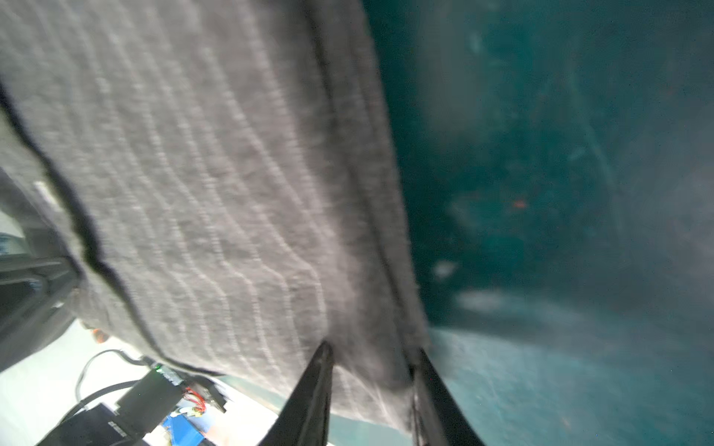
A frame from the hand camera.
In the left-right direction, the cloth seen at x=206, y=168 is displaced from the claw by 4 centimeters to the left.
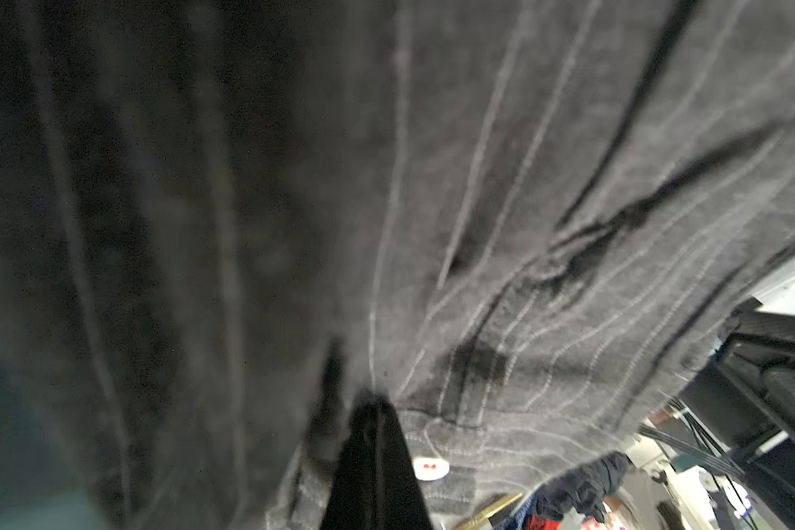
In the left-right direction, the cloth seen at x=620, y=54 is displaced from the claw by 3 centimeters to the right.
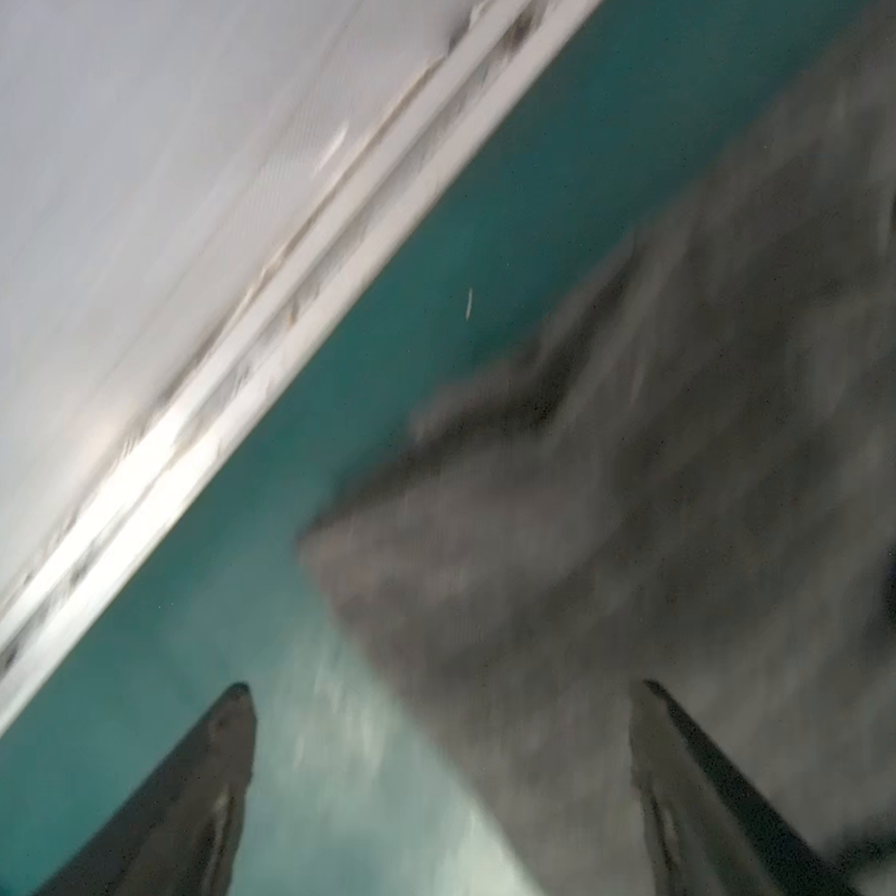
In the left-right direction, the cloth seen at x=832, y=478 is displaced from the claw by 9 centimeters to the right.
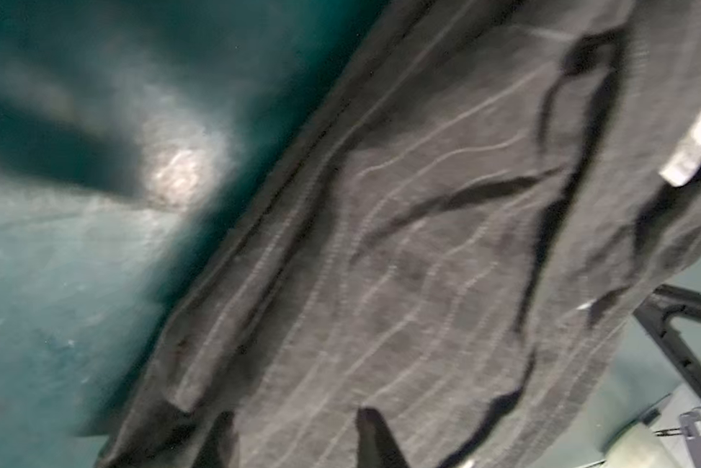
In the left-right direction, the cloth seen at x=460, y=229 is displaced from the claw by 4 centimeters to the right.
